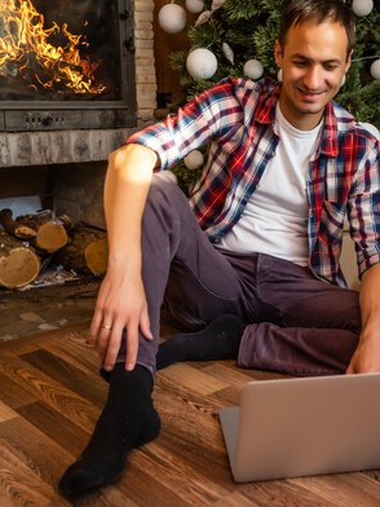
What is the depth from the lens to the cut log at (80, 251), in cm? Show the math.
Opposite edges: (80, 224), (80, 275)
Real size parallel to the image plane ≈ 19.2 cm
Size in the image = 275 - 224 = 51 px
Focal length ≈ 630 px
Depth = focal length × real size / size in the image = 630 × 19.2 / 51 = 237.2 cm
